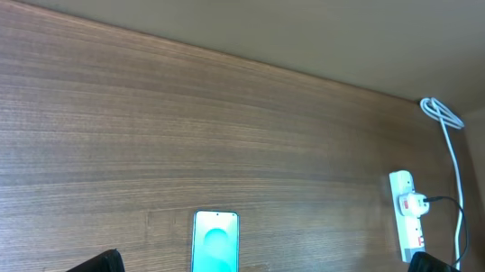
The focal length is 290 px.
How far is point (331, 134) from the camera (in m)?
0.627
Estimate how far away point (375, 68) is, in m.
0.640
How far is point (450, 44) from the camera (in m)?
0.578
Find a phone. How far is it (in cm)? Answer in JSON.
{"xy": [216, 224], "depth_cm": 44.3}
